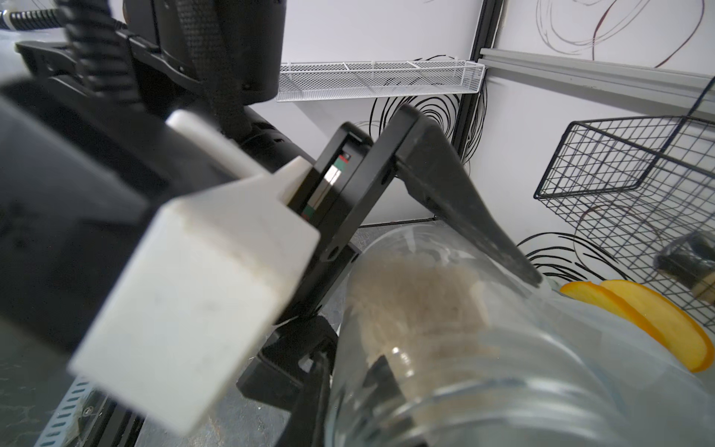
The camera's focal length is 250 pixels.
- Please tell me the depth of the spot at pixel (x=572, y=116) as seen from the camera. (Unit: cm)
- 43.4 cm from the camera.
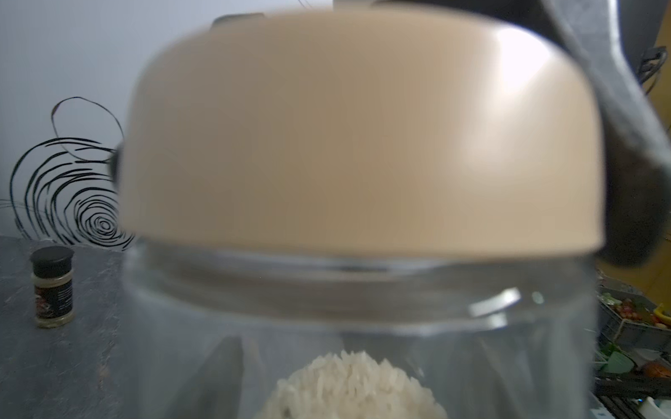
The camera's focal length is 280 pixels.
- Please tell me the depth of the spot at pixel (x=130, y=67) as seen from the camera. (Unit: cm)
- 53.5 cm from the camera.
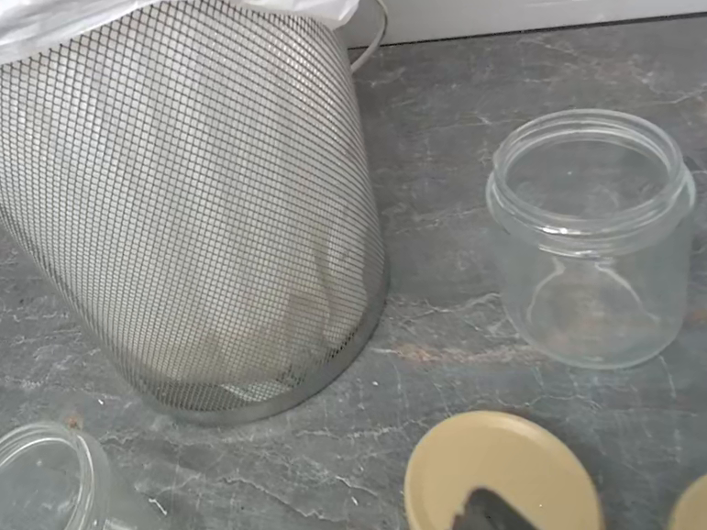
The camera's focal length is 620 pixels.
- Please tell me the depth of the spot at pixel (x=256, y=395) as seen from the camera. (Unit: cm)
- 38.3 cm from the camera.
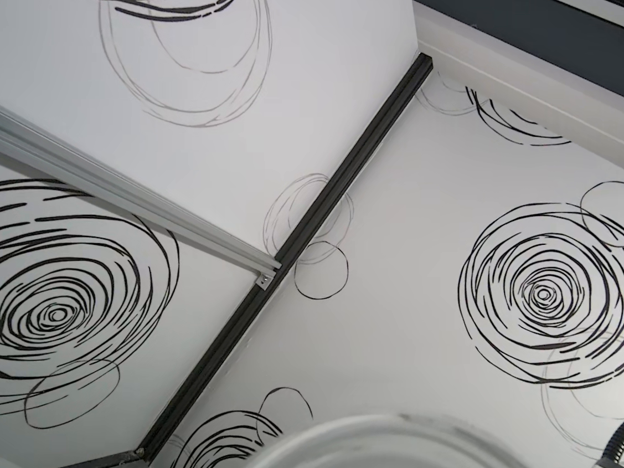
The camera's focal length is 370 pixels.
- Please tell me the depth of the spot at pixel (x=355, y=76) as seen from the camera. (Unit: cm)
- 68.7 cm from the camera.
